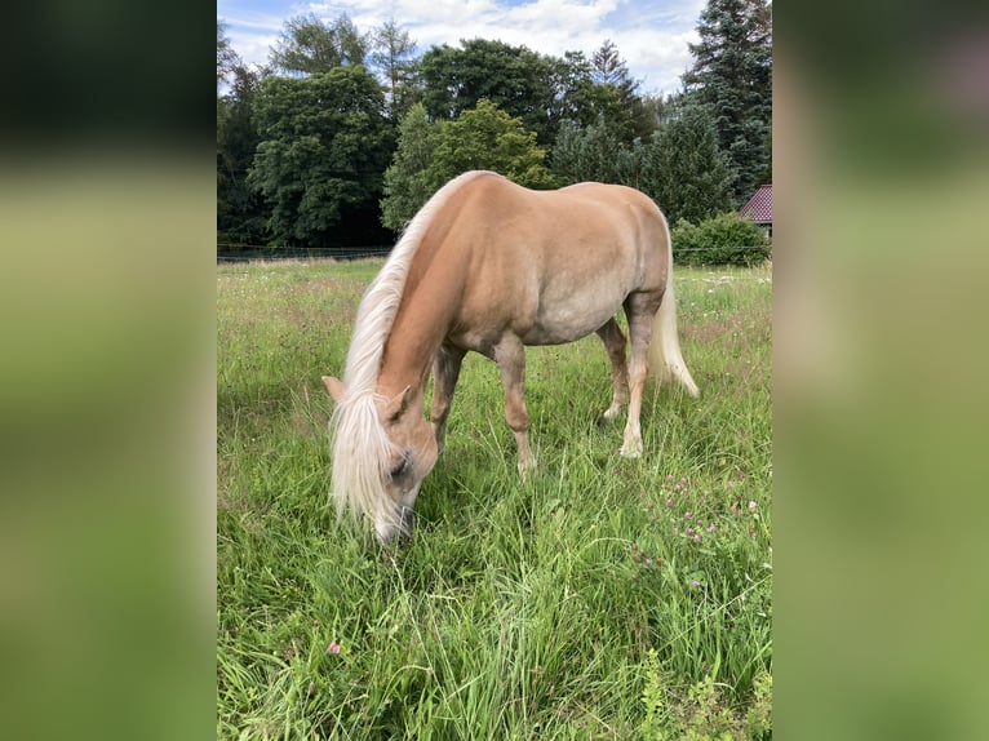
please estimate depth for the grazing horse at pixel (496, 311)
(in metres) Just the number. 2.77
